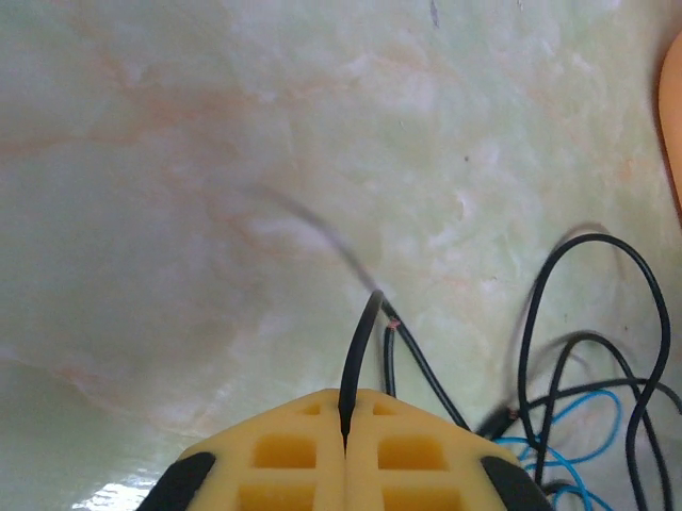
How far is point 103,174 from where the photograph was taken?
3.71 inches

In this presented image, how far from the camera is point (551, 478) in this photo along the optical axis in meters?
0.186

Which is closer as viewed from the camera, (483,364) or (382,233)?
(382,233)

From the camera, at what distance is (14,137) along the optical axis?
0.086m

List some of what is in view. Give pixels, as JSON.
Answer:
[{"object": "black cable", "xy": [357, 351]}]

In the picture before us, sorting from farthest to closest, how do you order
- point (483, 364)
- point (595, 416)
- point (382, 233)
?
1. point (595, 416)
2. point (483, 364)
3. point (382, 233)

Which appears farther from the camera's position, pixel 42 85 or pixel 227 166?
pixel 227 166

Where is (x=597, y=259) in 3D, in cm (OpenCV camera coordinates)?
(12.0, 0.2, 19.5)

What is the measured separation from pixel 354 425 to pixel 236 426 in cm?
2.1

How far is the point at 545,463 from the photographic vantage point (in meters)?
0.181

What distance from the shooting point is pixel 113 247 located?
3.78 inches

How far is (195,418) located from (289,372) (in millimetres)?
27

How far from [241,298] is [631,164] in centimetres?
20.2

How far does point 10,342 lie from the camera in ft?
0.287

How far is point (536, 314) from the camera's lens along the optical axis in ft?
0.563

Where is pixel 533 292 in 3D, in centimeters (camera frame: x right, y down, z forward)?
(8.0, 1.5, 17.3)

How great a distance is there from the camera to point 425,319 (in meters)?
0.144

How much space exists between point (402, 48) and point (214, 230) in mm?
83
